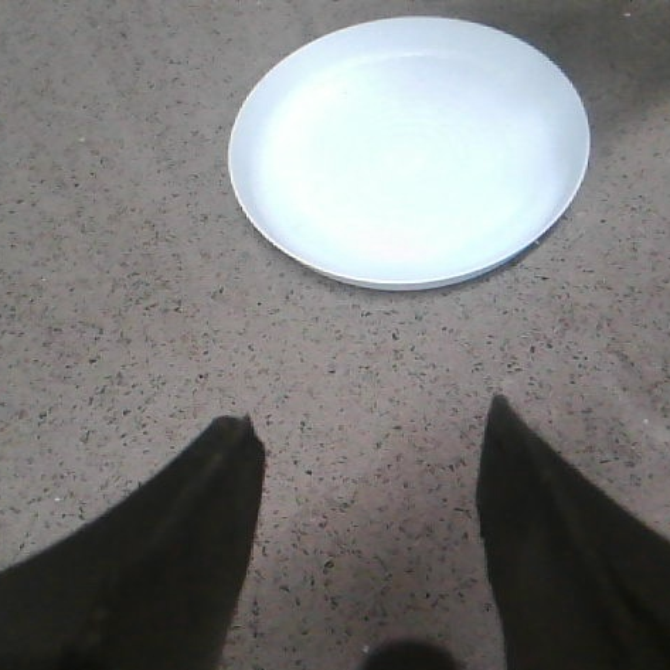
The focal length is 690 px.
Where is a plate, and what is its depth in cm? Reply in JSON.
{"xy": [408, 149], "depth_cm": 37.4}
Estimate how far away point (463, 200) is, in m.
0.352
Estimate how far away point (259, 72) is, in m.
0.424
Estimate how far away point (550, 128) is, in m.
0.366
